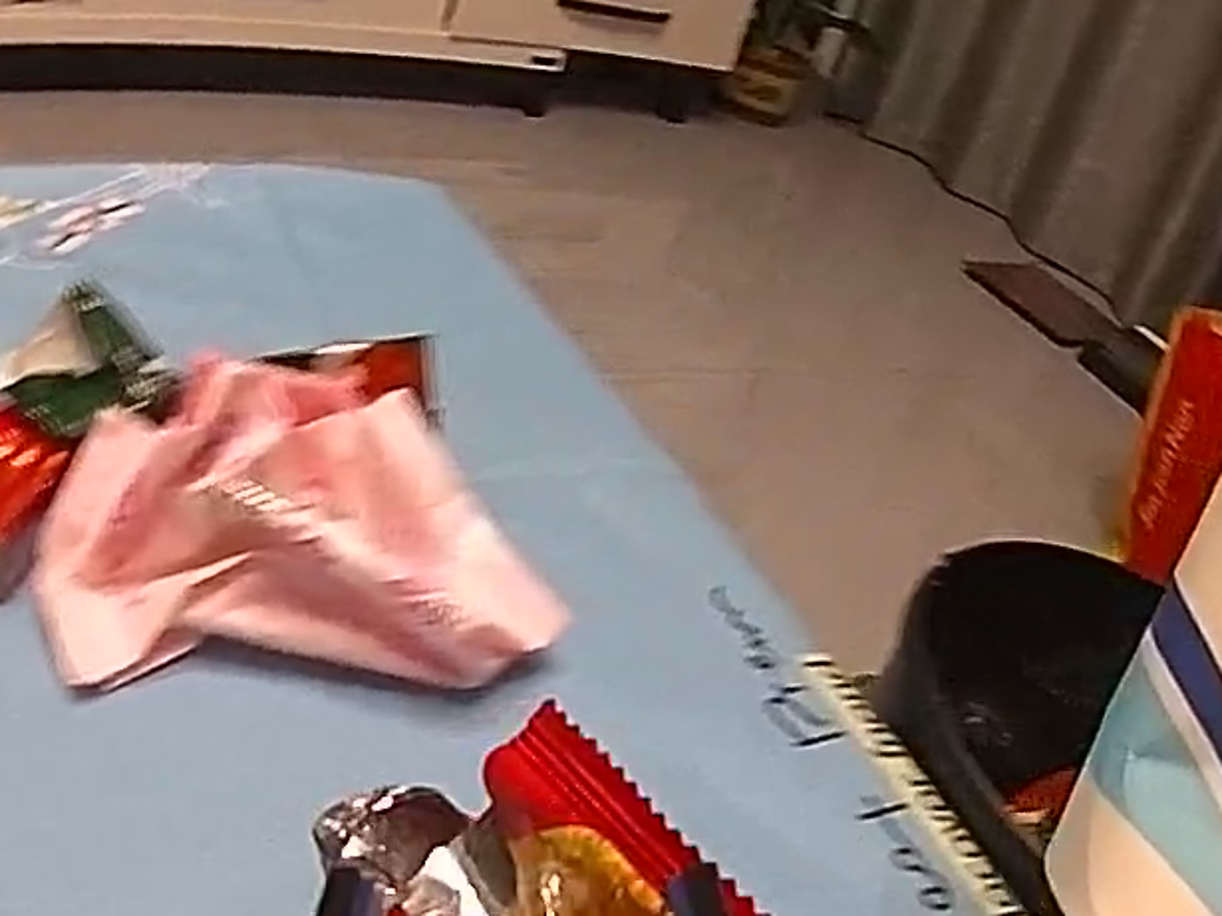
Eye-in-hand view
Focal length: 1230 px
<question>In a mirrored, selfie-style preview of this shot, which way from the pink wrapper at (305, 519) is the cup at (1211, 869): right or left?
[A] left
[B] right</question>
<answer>A</answer>
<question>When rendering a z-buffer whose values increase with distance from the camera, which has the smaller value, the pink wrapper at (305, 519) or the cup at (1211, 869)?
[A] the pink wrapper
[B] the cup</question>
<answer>B</answer>
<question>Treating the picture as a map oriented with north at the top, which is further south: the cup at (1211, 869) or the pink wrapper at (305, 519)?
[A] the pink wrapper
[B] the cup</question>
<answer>B</answer>
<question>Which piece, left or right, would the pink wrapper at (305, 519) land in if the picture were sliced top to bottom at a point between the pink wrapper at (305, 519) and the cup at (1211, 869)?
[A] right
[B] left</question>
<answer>B</answer>
